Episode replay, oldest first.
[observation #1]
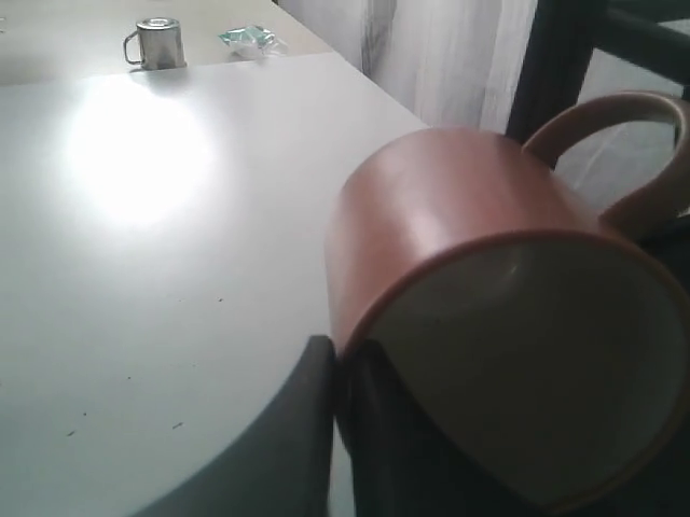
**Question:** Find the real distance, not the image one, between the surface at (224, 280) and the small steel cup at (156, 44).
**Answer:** 57.5 cm

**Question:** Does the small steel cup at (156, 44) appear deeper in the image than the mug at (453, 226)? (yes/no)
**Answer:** yes

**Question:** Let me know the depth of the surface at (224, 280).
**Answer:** 53.1 cm

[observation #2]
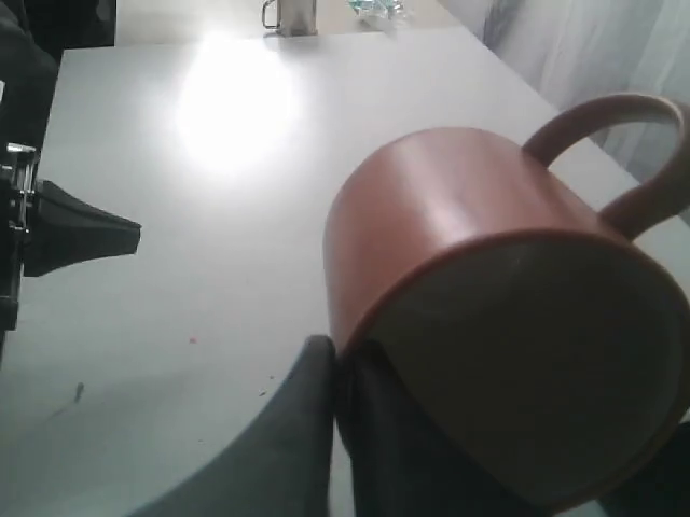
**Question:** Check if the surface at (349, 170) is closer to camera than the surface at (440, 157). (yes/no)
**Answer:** no

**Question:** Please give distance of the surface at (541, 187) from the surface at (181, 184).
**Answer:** 59.2 cm

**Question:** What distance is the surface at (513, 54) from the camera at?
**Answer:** 106.5 cm

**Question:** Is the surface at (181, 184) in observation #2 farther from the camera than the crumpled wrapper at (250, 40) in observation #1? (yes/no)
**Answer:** no

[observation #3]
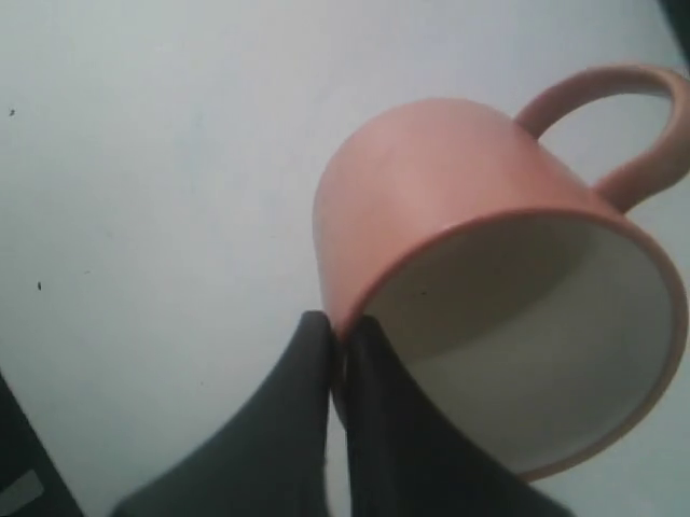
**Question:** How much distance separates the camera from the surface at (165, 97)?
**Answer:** 31.7 cm

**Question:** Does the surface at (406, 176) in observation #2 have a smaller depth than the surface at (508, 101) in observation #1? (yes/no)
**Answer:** yes

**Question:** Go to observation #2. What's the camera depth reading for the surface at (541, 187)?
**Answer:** 11.3 cm

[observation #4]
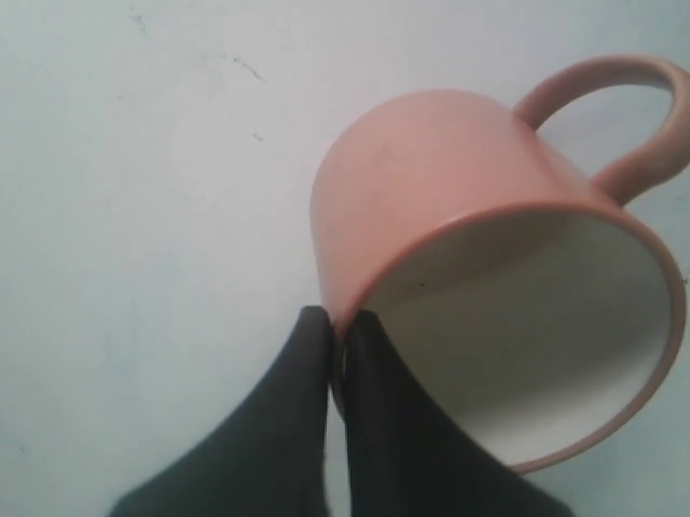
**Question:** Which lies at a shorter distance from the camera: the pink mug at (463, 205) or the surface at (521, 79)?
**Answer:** the pink mug at (463, 205)

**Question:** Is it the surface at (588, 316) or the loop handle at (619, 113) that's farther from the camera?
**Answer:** the loop handle at (619, 113)

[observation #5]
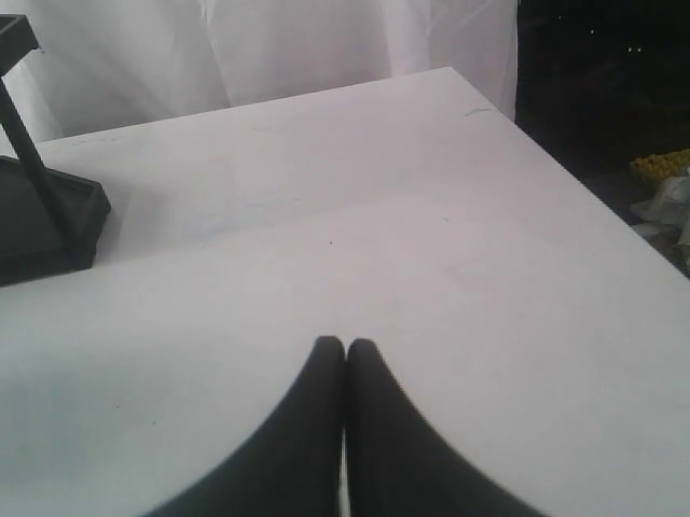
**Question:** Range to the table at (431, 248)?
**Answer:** 41.3 cm

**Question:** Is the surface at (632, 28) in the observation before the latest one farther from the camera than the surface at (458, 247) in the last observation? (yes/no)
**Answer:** no

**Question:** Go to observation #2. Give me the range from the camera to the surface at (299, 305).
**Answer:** 52.1 cm

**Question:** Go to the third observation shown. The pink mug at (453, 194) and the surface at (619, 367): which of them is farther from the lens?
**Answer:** the surface at (619, 367)

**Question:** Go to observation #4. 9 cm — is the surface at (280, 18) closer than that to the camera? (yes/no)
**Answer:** no

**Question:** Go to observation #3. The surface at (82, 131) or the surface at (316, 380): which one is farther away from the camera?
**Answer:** the surface at (82, 131)

